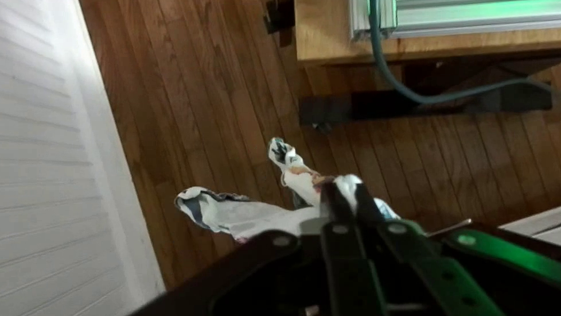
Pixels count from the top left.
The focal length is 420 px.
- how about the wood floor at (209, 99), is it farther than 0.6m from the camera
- Yes
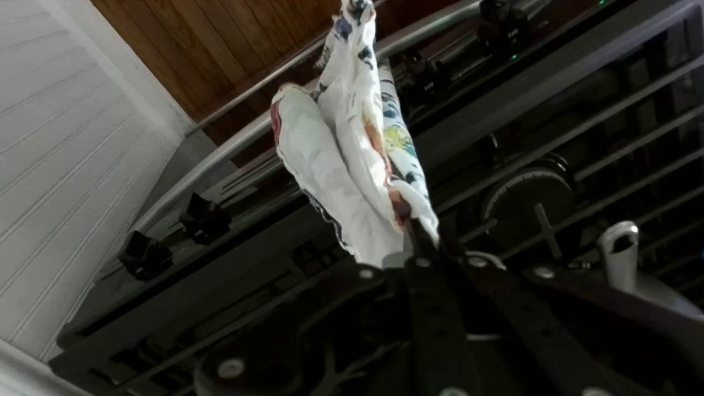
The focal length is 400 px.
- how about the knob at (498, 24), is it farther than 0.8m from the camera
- No
